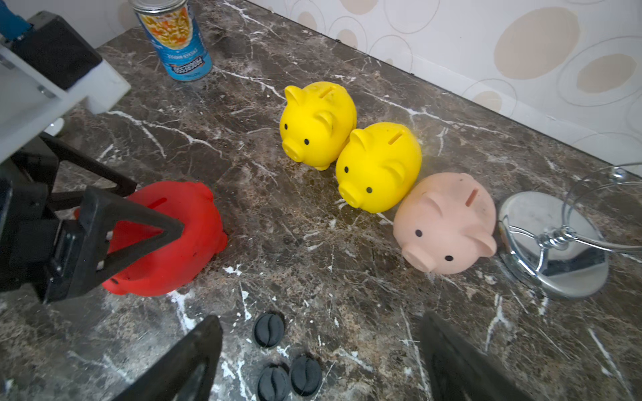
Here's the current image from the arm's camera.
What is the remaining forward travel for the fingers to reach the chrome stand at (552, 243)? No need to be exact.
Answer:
0.19 metres forward.
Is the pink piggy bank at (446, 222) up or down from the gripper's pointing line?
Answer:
It's down in the gripper's frame.
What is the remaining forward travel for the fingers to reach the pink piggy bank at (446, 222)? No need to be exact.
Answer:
0.13 metres forward.
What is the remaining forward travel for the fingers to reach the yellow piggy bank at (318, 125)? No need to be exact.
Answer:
0.23 metres forward.
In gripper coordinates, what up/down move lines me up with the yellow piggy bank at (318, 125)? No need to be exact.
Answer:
It's 0.04 metres up in the gripper's frame.
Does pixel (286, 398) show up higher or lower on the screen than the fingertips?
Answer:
In the image, pixel (286, 398) appears lower than the fingertips.
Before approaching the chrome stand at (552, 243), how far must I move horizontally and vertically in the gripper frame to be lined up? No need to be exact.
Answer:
Move the gripper 0.32 metres to the right and 0.10 metres down.
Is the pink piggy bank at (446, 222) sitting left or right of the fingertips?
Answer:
That's right.
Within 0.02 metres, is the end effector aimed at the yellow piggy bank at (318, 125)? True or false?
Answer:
false
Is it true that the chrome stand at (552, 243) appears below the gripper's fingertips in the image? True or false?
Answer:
False.
